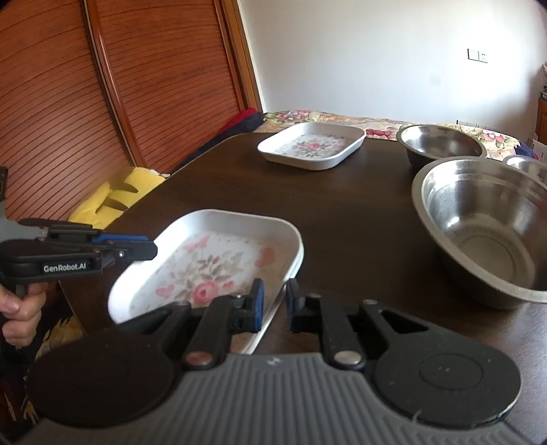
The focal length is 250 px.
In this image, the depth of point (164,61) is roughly 784mm.
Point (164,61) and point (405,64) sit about 1621mm from each other.
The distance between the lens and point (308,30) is 1569mm.
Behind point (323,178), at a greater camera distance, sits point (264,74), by 1709mm.
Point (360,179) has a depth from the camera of 294mm.
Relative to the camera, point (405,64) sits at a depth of 1406mm.
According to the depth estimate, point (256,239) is 200mm from the camera.
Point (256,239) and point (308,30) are 2091mm apart.
